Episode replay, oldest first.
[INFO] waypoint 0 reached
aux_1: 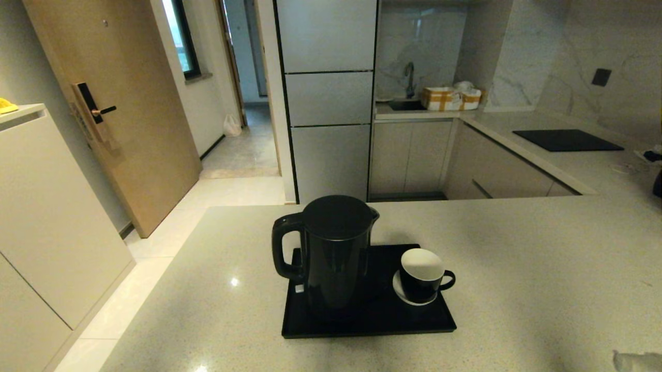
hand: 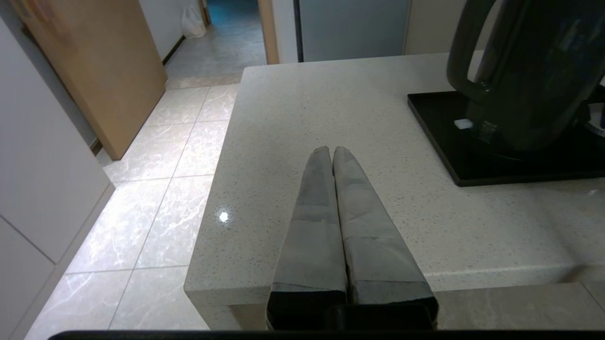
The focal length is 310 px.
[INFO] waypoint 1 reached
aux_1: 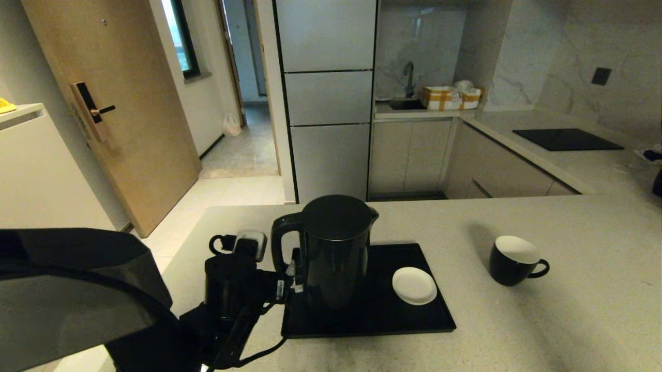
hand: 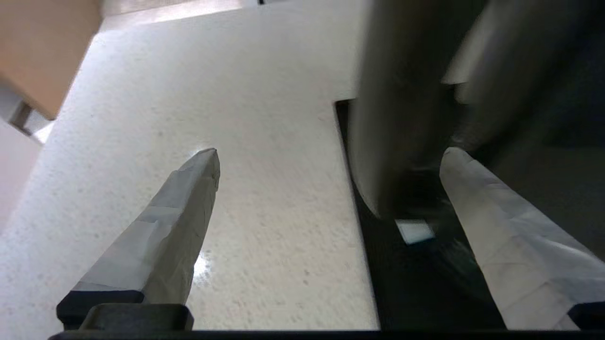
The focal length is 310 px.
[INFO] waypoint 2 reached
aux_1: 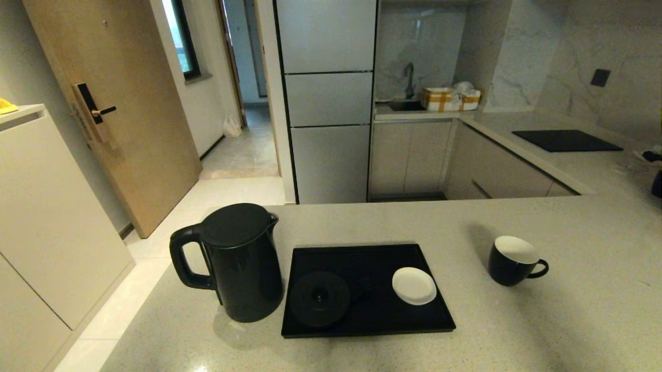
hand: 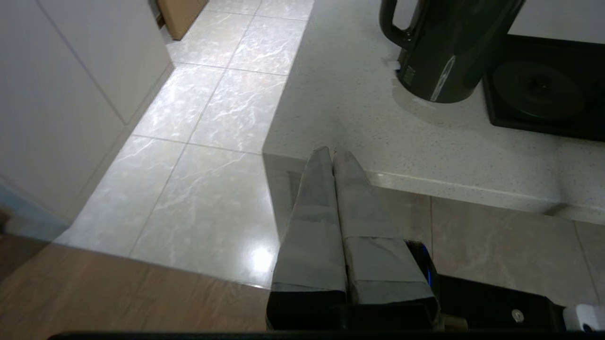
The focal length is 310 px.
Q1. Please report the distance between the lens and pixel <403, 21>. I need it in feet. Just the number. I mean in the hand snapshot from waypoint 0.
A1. 5.7

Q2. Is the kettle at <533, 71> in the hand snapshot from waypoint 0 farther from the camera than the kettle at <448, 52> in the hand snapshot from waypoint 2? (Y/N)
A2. N

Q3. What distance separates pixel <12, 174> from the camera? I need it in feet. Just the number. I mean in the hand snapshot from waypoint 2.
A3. 3.6

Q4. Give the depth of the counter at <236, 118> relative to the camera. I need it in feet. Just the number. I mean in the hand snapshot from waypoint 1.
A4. 1.2

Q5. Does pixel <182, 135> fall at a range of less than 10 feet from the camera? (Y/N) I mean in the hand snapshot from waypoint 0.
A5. Y

